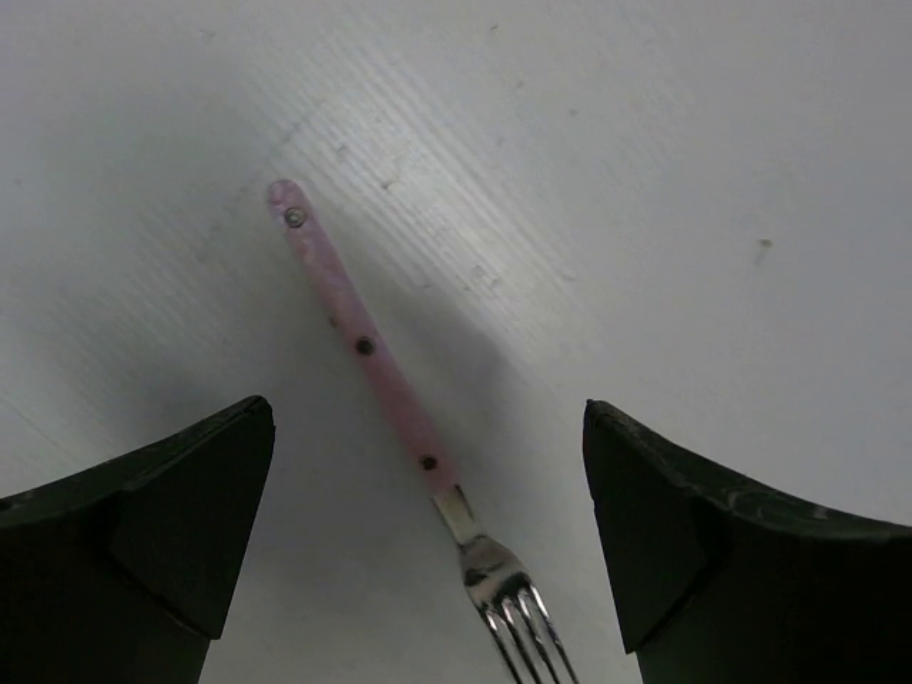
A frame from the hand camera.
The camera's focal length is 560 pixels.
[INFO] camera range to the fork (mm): 227
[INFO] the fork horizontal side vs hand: right
